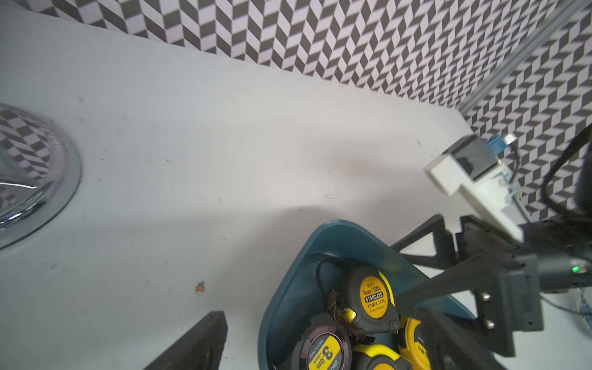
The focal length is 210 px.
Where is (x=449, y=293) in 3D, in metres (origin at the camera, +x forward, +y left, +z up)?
(0.154, -0.105, -0.070)

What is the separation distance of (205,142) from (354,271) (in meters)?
0.257

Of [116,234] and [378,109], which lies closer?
[116,234]

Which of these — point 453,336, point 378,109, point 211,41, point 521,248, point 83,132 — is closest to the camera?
point 453,336

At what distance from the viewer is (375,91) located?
1.932 ft

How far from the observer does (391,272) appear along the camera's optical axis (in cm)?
26.1

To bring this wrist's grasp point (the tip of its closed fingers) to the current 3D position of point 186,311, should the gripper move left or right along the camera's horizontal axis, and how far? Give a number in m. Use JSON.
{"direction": "left", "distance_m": 0.116}

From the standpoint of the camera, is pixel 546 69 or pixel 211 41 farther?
pixel 546 69

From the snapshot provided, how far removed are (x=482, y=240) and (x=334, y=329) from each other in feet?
0.498

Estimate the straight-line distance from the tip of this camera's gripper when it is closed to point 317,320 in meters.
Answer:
0.126

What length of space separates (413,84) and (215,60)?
55.0 cm

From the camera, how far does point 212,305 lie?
0.679 ft

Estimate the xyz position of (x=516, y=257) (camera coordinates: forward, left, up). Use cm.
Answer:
(14.7, -15.0, -4.3)

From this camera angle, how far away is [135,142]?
25.9 centimetres

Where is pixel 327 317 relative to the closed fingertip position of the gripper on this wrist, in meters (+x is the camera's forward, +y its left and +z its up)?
(0.111, -0.020, -0.066)

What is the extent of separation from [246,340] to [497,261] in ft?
0.729

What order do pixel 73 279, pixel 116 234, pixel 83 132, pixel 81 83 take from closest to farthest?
pixel 73 279 → pixel 116 234 → pixel 83 132 → pixel 81 83

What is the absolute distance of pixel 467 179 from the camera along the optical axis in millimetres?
175

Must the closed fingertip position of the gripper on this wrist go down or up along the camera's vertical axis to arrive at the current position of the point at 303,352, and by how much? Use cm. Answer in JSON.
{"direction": "down", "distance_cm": 8.3}

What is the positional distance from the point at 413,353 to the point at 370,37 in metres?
0.546

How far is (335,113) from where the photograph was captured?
462 mm

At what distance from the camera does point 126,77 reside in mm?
301

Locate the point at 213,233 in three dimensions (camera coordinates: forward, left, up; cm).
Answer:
(24.2, 10.9, -4.5)

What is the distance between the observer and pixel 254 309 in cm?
21.7

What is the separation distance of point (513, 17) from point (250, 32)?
2.167ft

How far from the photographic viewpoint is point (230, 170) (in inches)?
11.43

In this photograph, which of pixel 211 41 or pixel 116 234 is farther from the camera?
pixel 211 41
